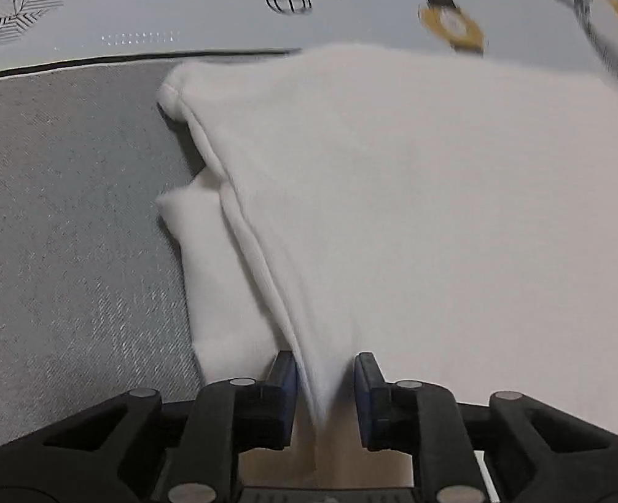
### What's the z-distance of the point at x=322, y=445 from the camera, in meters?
Approximately 0.161 meters.

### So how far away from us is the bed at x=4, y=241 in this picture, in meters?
Approximately 0.169 meters.

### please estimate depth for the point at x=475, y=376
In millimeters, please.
Approximately 199 millimeters.

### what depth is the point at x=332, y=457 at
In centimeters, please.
Approximately 16.1 centimeters.

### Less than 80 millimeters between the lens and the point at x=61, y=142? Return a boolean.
False

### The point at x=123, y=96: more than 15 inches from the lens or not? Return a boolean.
False

